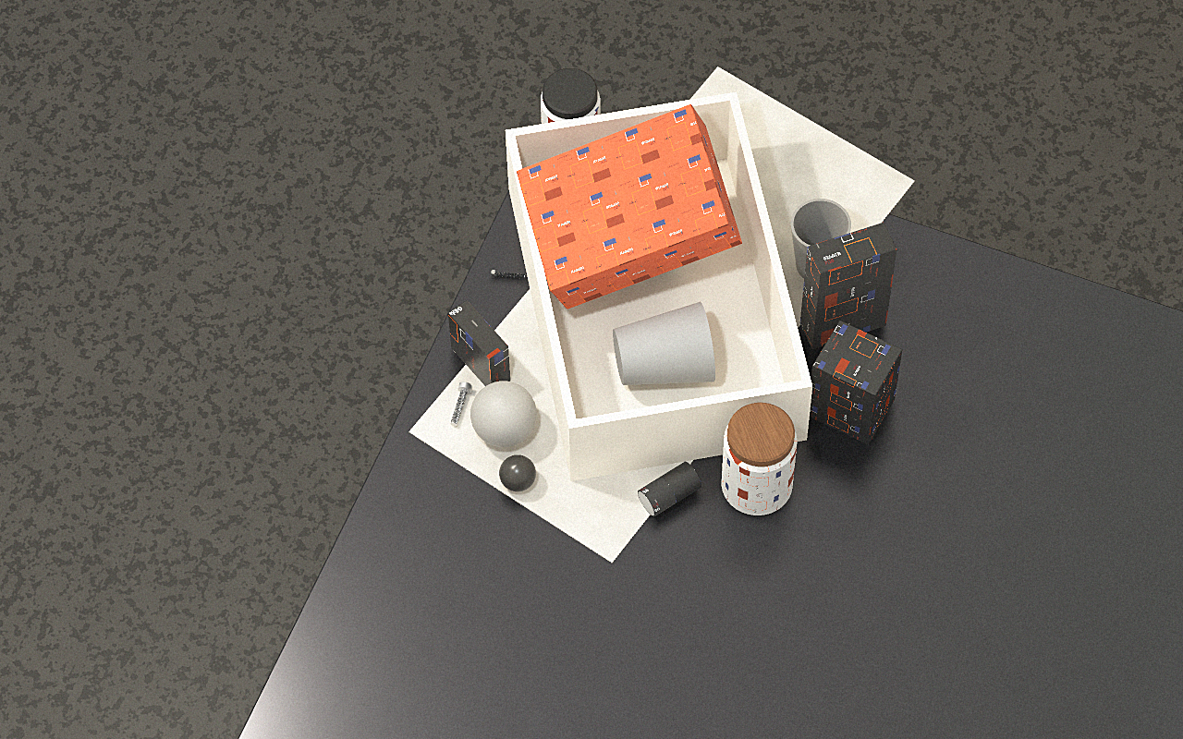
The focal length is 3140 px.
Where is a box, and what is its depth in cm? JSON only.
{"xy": [628, 207], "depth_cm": 335.5}
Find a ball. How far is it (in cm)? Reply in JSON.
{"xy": [503, 414], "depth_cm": 333.9}
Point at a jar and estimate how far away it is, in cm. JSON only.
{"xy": [759, 459], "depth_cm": 324.6}
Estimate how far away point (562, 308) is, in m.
3.48
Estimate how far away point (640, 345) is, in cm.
336.4
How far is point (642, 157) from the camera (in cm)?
336.9
